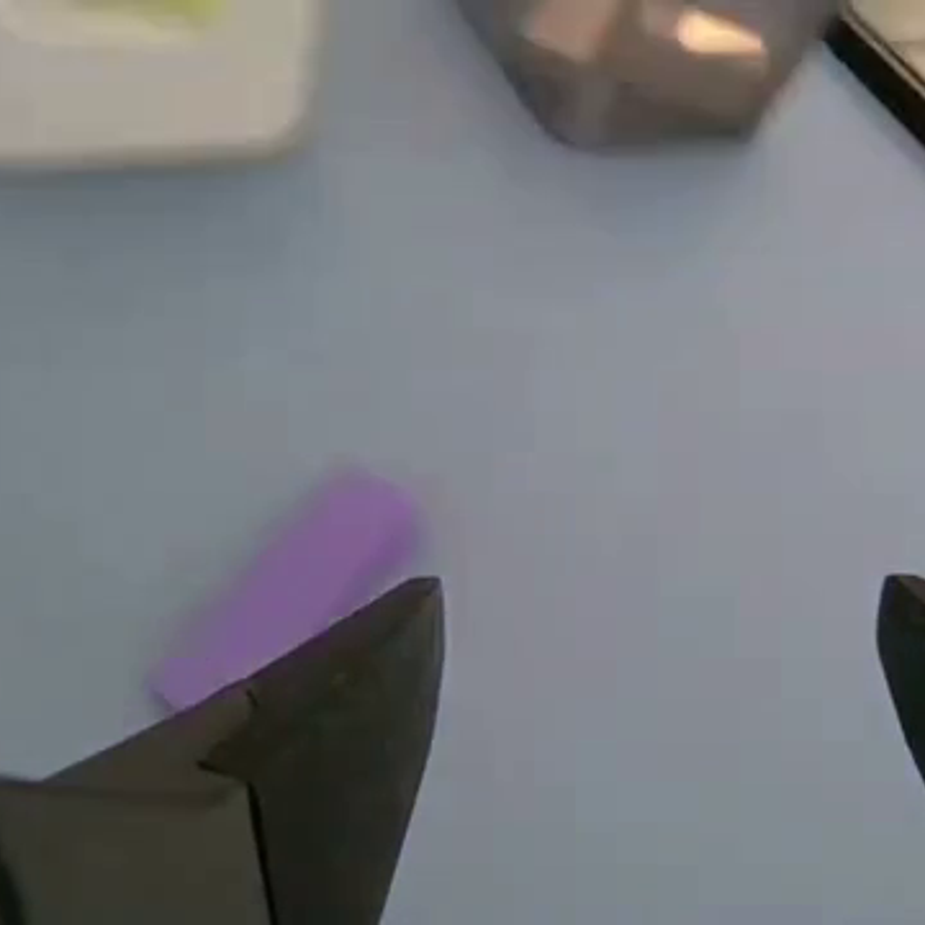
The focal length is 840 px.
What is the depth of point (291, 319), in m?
0.266
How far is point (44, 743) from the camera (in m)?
0.184
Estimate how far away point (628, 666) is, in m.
0.234
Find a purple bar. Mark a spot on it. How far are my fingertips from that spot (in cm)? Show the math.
Where the fingertips would meet: pixel (657, 611), depth ≈ 10.9 cm
Purple bar: pixel (289, 587), depth ≈ 20.6 cm
Forward = object depth - fingertip depth = 20.6 - 10.9 = 9.7 cm
Right of the fingertips ≈ -8.2 cm
Down from the fingertips ≈ 1.1 cm
Total distance = √(forward² + right² + down²) = √(9.7² + (-8.2)² + 1.1²) = 12.7 cm
